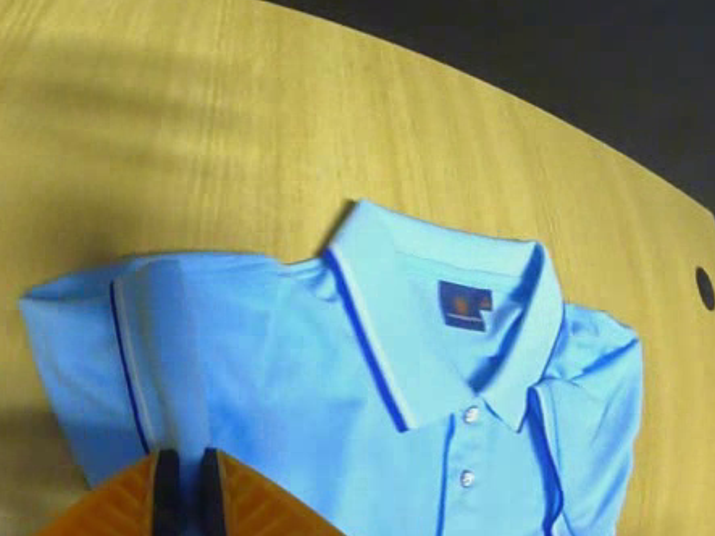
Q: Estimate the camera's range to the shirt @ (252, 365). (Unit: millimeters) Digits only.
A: 211
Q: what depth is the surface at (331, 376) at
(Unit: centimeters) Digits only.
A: 22.9
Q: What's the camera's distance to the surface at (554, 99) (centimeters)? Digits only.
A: 41.9
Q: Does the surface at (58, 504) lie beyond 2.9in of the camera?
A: Yes.
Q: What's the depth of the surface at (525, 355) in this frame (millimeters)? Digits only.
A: 293
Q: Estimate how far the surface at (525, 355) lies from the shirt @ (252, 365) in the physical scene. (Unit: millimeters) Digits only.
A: 167
